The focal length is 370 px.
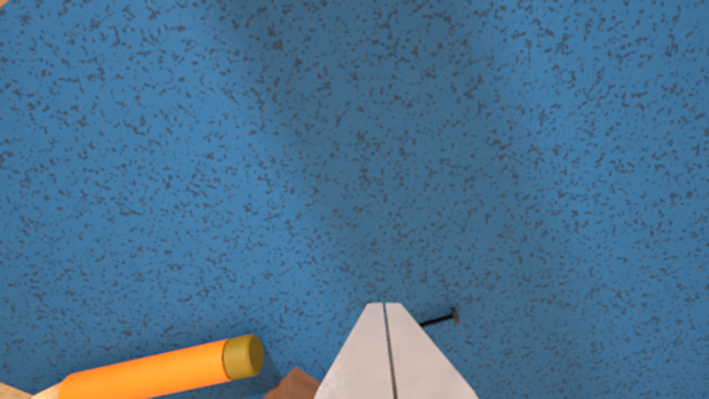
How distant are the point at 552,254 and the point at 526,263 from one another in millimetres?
11

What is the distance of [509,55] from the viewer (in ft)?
0.425

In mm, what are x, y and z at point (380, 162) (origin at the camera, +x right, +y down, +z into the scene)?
(10, -14, 143)

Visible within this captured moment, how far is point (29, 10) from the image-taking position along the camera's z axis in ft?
0.407

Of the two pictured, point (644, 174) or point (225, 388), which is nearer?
point (644, 174)

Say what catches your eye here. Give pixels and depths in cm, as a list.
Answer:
- marker (164, 371): 16.0 cm
- bolt (442, 318): 16.3 cm

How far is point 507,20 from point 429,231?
82mm

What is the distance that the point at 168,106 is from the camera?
135 millimetres

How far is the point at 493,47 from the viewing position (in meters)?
0.128

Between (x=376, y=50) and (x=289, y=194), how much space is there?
2.49 inches

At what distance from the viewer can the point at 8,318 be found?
0.551 ft

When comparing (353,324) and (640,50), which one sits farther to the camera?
(353,324)

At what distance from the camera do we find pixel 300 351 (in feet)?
0.575

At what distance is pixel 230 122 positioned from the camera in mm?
137

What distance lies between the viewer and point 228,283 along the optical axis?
16.2 centimetres

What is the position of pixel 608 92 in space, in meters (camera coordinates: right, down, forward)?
(0.093, -0.039, 0.134)

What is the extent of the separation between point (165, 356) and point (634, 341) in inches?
8.57
